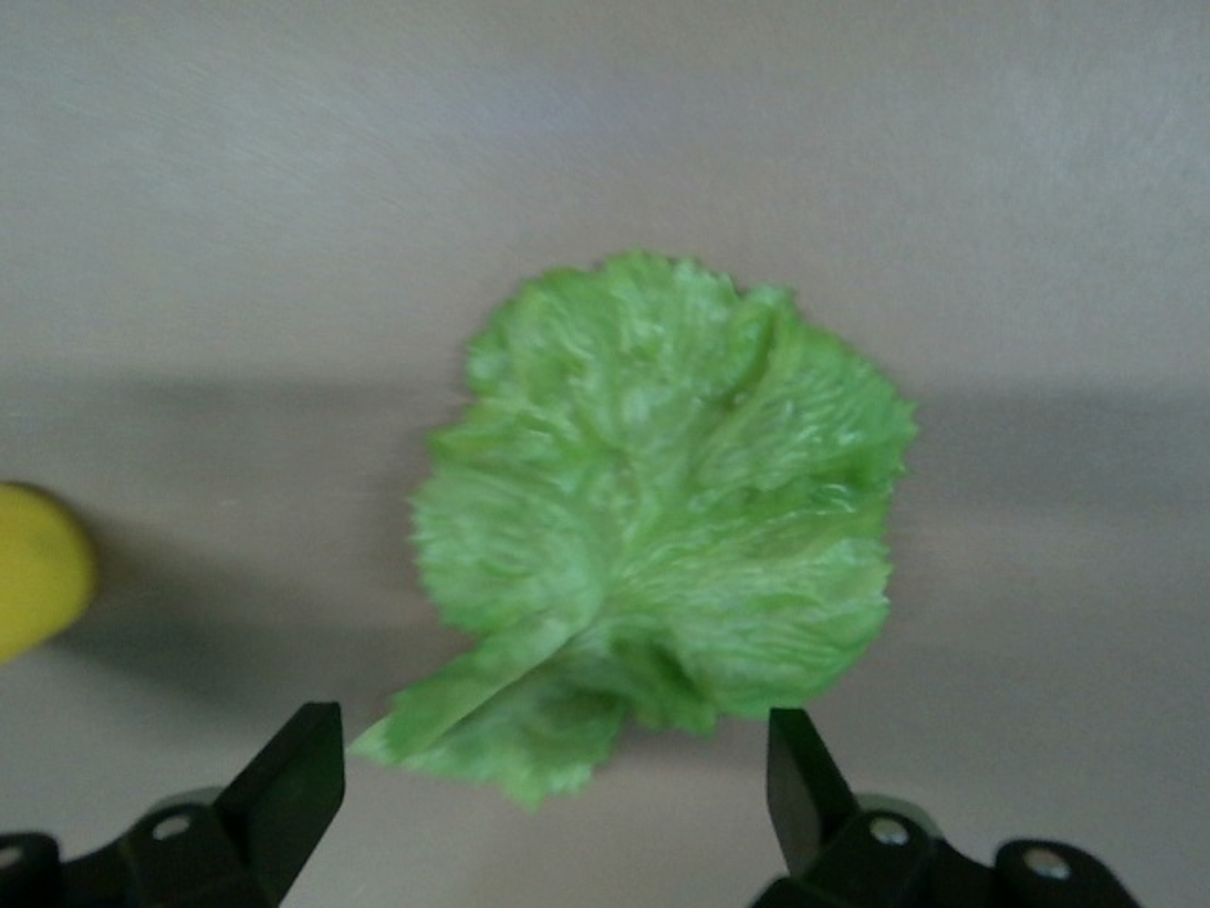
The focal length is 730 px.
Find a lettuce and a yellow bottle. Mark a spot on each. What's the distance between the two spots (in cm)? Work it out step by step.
Lettuce: pixel (653, 502), depth ≈ 18.1 cm
Yellow bottle: pixel (48, 557), depth ≈ 19.0 cm
Offset in the image plane ≈ 15.9 cm
Depth offset = 19.0 - 18.1 = 0.9 cm
Distance = sqrt(offset in the image plane^2 + depth offset^2) = sqrt(15.9^2 + 0.9^2) = 15.9 cm
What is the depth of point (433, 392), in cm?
18.6
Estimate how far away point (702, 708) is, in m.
0.188
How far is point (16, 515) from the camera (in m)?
0.189
